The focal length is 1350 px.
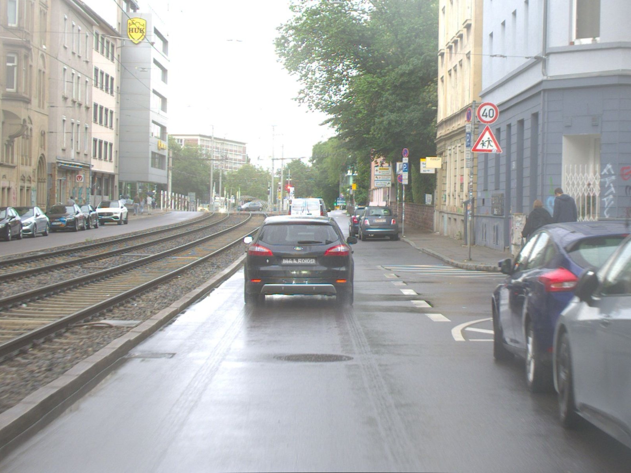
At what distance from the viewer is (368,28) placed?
72.7 metres

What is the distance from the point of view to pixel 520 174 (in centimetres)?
4146

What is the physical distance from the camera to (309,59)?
73570 mm

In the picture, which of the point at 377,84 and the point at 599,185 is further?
the point at 377,84

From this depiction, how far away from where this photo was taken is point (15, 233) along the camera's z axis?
186ft

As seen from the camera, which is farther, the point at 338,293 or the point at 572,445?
the point at 338,293

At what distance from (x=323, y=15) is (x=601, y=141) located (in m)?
43.4

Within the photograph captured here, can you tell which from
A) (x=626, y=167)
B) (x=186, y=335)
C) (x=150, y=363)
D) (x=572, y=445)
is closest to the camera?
(x=572, y=445)

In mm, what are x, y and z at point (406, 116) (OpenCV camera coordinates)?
(4505, -5874, 66619)

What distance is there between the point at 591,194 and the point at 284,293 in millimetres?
15208

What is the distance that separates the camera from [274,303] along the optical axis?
22952mm

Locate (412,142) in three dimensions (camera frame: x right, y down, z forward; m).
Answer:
(4.83, -4.63, 67.27)

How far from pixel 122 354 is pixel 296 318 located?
23.3 feet

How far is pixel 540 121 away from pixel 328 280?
58.4 feet

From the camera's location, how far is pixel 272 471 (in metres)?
8.27

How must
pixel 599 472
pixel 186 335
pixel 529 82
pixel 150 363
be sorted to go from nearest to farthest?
pixel 599 472, pixel 150 363, pixel 186 335, pixel 529 82

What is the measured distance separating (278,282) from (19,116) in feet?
179

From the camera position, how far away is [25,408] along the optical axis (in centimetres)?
1015

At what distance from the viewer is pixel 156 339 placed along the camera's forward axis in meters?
16.3

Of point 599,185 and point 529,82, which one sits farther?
point 529,82

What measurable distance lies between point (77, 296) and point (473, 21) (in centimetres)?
3628

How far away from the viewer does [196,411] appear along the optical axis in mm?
10763

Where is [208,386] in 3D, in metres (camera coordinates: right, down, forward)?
(-0.95, 1.33, 12.05)
